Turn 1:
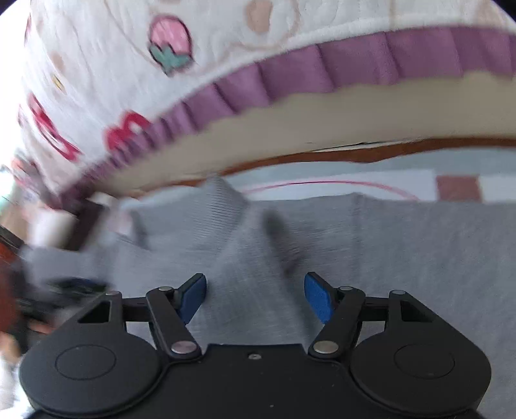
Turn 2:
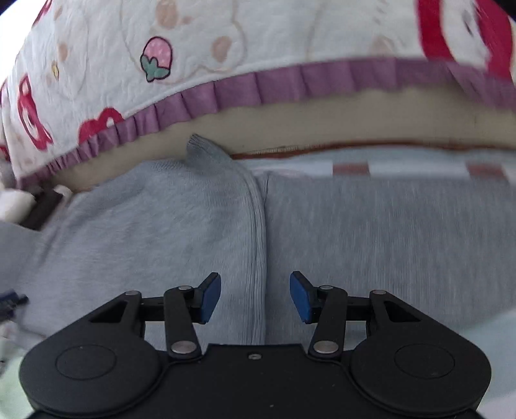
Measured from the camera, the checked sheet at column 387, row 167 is 25.8 centimeters away.
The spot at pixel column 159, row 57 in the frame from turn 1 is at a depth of 20.0 centimeters.
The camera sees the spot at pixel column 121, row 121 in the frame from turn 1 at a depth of 31.9 centimeters.
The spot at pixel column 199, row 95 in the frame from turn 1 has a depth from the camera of 23.8 centimeters.
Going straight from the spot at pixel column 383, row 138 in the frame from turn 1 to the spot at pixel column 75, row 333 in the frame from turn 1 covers 26.5 centimeters.
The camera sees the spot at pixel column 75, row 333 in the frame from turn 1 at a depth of 5.0 centimeters.
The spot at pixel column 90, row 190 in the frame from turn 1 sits 66.7 centimeters from the camera.
